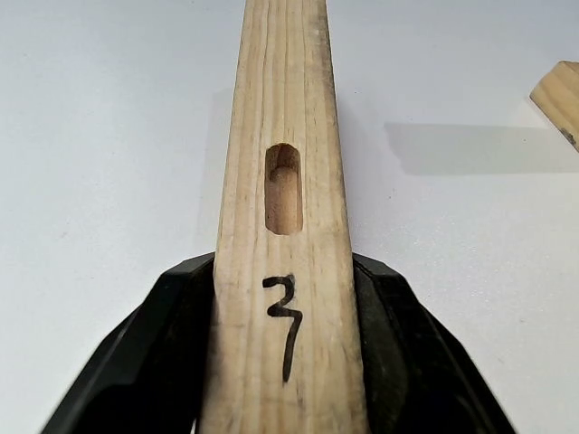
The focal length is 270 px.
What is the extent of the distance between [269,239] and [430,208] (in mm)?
91

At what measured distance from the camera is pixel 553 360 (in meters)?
0.10

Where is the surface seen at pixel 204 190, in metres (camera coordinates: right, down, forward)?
(-0.040, -0.022, 0.130)

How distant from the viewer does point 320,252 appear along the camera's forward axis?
7.9cm

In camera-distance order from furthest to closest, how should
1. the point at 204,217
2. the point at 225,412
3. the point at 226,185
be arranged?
1. the point at 204,217
2. the point at 226,185
3. the point at 225,412

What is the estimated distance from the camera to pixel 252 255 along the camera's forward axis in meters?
0.08

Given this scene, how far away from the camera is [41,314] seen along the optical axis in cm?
9.9

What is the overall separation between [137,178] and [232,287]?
0.09 metres

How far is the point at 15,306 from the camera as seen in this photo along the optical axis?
99 millimetres

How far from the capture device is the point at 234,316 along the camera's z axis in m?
0.07

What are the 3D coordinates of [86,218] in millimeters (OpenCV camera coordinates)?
(-87, -8, 118)

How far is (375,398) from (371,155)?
4.72 inches

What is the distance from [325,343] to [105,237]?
0.329 ft

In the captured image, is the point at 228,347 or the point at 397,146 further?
the point at 397,146

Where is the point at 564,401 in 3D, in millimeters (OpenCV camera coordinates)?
(98, 59, 95)

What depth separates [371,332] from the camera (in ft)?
0.22

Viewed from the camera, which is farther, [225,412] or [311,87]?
[311,87]

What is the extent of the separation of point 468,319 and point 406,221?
0.152ft

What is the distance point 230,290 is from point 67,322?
7.0 cm

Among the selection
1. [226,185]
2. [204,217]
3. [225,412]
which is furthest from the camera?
[204,217]

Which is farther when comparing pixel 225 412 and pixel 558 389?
pixel 558 389

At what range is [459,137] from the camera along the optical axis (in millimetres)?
162

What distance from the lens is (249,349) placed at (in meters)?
0.07
